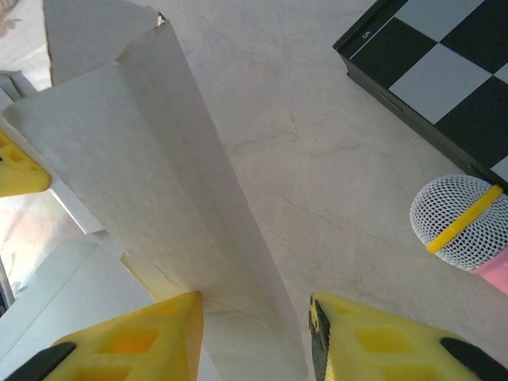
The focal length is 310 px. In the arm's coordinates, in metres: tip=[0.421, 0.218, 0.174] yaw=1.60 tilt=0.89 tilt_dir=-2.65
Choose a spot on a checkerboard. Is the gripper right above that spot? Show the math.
Checkerboard: pixel (436, 53)
Spot straight below the gripper: (273, 307)
Gap right in the picture ~ 0.073 m
Gap up in the picture ~ 0.148 m
Picture right, in the arm's axes = (cos(yaw), sin(yaw)) = (cos(1.60), sin(1.60)) = (-0.029, 1.000)
Picture up, in the arm's axes = (-sin(yaw), cos(yaw)) = (-1.000, -0.029)
Move = gap right * picture right + gap up * picture up = 0.073 * (-0.029, 1.000) + 0.148 * (-1.000, -0.029) = (-0.150, 0.069) m
Target = tip + move = (0.421, 0.218) + (-0.150, 0.069) = (0.271, 0.287) m
Length of the move = sqrt((-0.150)**2 + 0.069**2) = 0.165 m
Lined up (within 0.02 m)? 0.165 >= 0.02, so no
